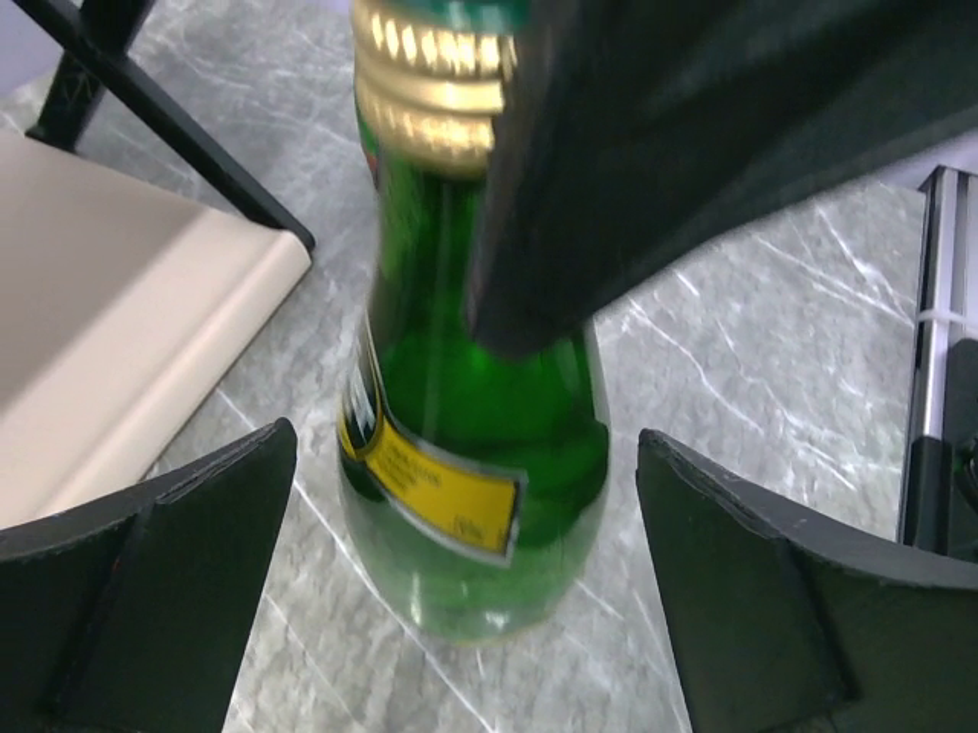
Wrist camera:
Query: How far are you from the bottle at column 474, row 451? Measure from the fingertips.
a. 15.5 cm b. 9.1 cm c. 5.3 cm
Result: c. 5.3 cm
